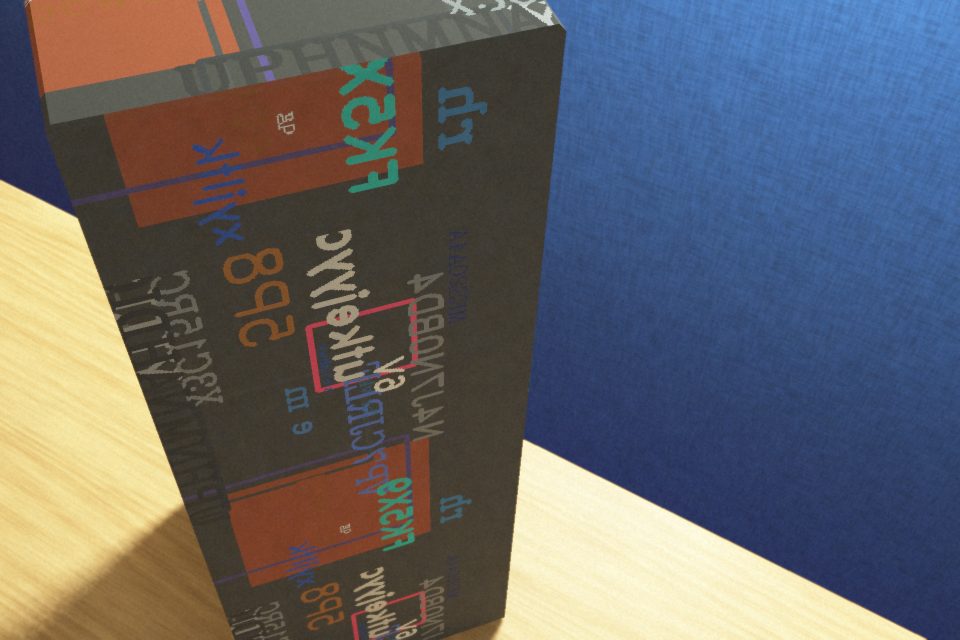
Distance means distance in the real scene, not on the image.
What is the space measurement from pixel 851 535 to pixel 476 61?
2.565 feet

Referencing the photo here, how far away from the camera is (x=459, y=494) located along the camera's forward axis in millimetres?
239

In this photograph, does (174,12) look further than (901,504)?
No

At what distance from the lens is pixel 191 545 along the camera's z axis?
0.32 metres

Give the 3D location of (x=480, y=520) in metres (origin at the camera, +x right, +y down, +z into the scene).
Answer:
(0.000, 0.048, 0.252)

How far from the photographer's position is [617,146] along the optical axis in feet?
2.27

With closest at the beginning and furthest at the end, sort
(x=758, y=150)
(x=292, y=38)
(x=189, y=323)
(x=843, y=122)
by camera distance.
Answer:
(x=292, y=38)
(x=189, y=323)
(x=843, y=122)
(x=758, y=150)

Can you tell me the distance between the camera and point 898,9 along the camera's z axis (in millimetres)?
534

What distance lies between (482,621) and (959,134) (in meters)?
0.41

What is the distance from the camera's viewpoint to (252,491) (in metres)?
0.21

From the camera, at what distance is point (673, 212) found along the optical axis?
0.71 meters

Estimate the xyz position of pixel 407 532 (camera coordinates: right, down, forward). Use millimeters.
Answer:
(-17, 49, 244)

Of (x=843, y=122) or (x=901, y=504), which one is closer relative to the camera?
(x=843, y=122)

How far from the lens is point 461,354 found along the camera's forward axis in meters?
0.20

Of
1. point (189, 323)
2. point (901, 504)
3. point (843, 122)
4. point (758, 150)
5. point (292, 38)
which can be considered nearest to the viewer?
point (292, 38)

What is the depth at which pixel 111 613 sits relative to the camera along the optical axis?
30.0 centimetres

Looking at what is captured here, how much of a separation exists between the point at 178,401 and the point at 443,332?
0.157 feet

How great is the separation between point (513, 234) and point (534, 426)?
805 millimetres

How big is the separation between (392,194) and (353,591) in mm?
128

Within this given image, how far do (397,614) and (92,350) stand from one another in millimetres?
155

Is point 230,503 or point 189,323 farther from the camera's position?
point 230,503

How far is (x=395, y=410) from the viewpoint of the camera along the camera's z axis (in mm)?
205

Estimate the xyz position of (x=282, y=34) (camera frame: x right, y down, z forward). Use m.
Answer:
(-0.027, -0.040, 0.147)
